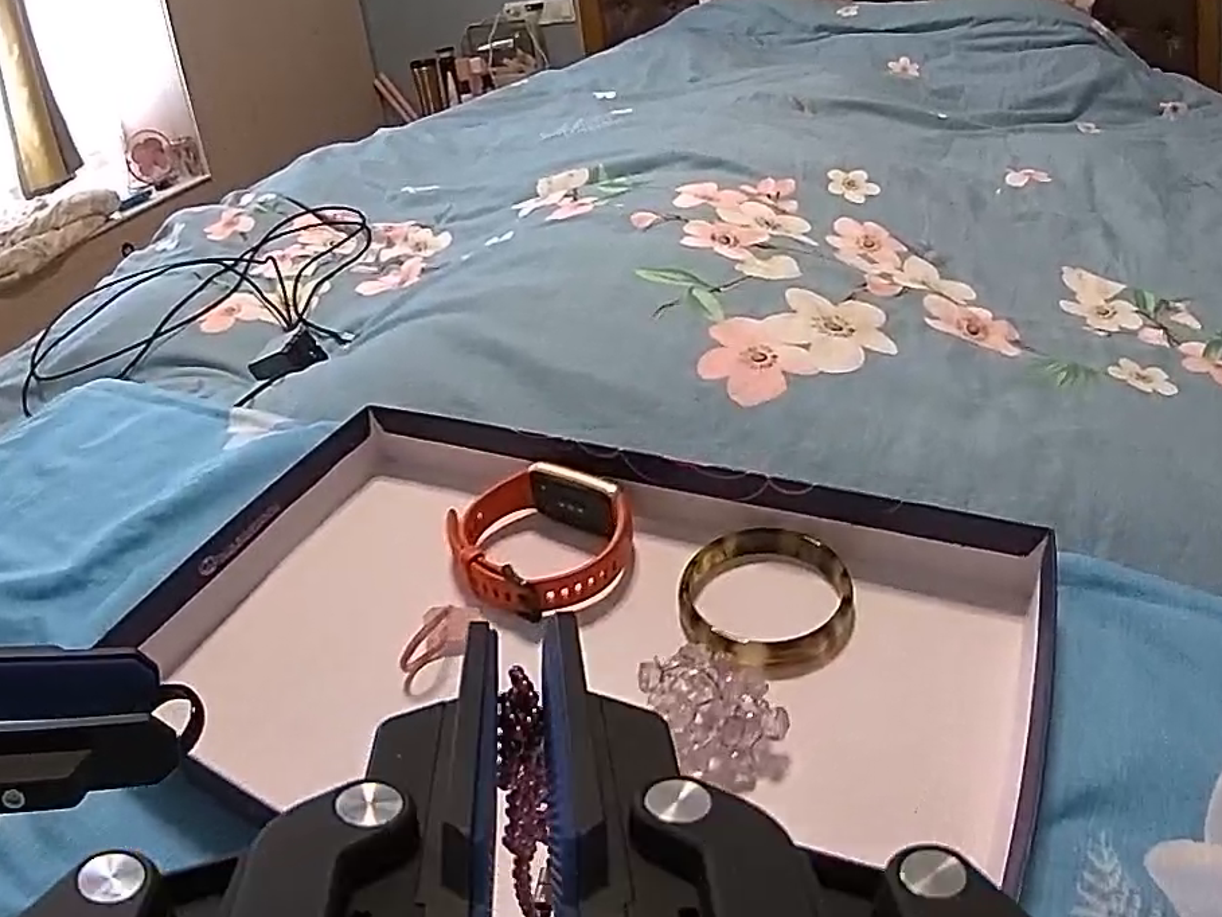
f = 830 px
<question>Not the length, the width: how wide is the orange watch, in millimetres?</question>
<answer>Around 67 millimetres</answer>
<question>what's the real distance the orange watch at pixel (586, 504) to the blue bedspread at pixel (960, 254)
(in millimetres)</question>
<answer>Around 591 millimetres</answer>
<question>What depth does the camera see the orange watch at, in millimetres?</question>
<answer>Around 316 millimetres</answer>
